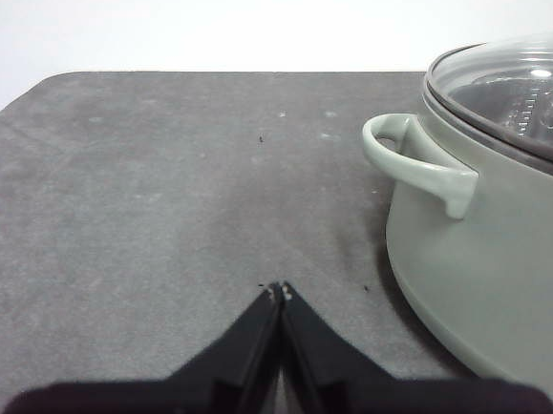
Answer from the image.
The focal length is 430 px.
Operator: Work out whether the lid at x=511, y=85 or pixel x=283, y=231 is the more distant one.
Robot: Ranking the lid at x=511, y=85 and pixel x=283, y=231 by depth, the farther comes out as pixel x=283, y=231.
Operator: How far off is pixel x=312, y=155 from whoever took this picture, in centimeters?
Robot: Seen from the camera, pixel x=312, y=155 lies at a depth of 48.2 centimeters.
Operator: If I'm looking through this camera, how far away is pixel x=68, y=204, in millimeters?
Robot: Seen from the camera, pixel x=68, y=204 lies at a depth of 398 millimeters.
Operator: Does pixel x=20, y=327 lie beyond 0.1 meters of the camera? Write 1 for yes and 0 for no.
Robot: 1
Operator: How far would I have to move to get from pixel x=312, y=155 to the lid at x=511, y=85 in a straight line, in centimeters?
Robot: Measured point to point, pixel x=312, y=155 and the lid at x=511, y=85 are 21.8 centimeters apart.
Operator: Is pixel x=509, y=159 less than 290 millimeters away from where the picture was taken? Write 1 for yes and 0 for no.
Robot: 1
